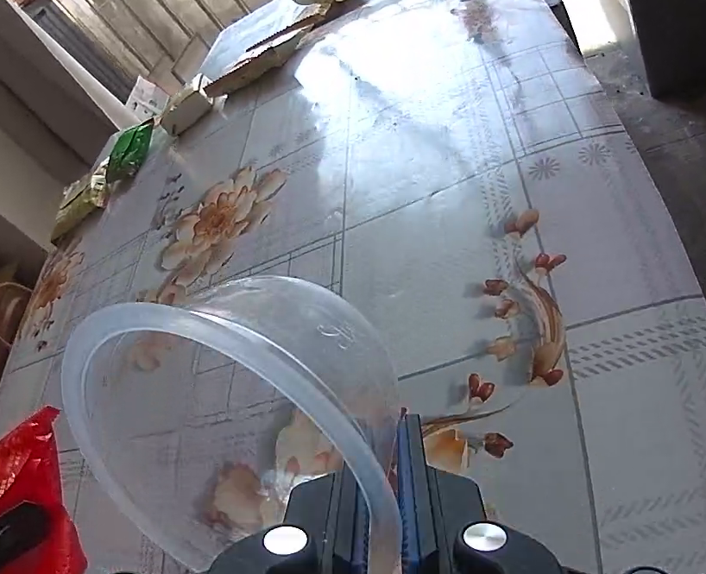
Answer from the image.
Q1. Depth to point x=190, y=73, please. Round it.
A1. approximately 76 inches

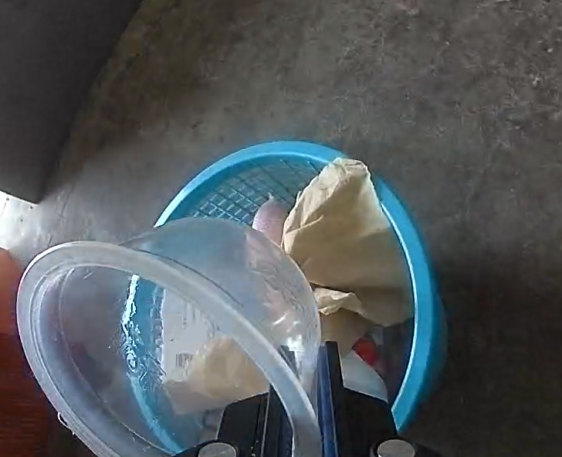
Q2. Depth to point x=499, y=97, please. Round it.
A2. approximately 18 inches

